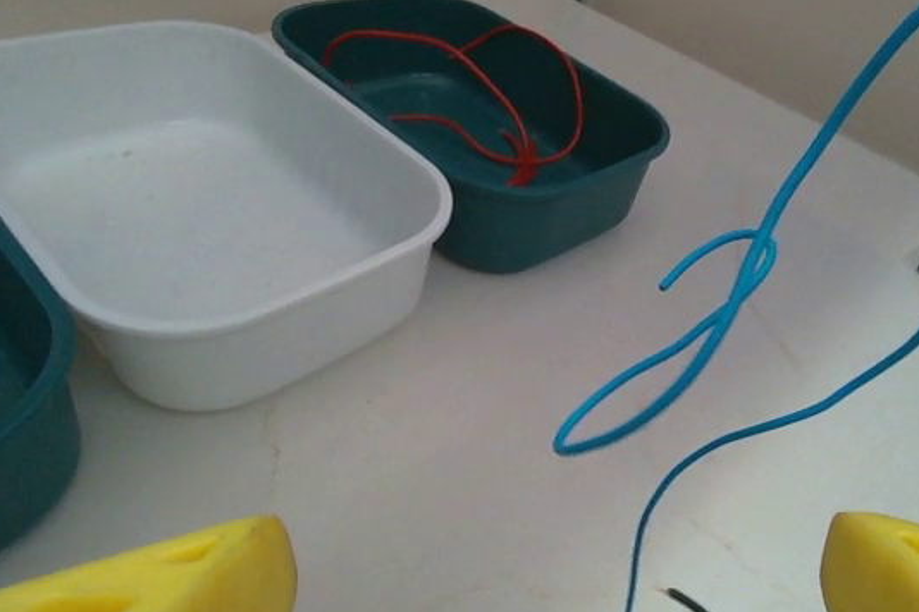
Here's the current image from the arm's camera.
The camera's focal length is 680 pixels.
### Is the target, the dark teal plastic tub at 505,229, left or right of where the fingers are?
left

### Is the target, the white plastic tub at 233,229, left or right of where the fingers are?
left

### How far in front of the end effector tip, along its axis, is the white plastic tub at 233,229? Round it. Don't use digits.
twenty-seven centimetres

### Looking down the gripper's axis, how far ahead of the tips is the dark teal plastic tub at 505,229? Round it. Don't use digits.
twenty-six centimetres

